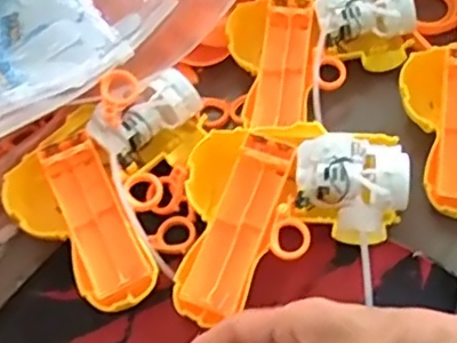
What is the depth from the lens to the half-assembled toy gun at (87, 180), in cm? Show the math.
Opposite edges: (157, 73), (116, 312)
Real size parallel to the image plane ≈ 15.5 cm
Size in pixels = √((157 - 116)² + (312 - 73)²) = 242 px
Focal length ≈ 660 px
Depth = focal length · real size / size in pixels = 660 · 15.5 / 242 = 42.3 cm
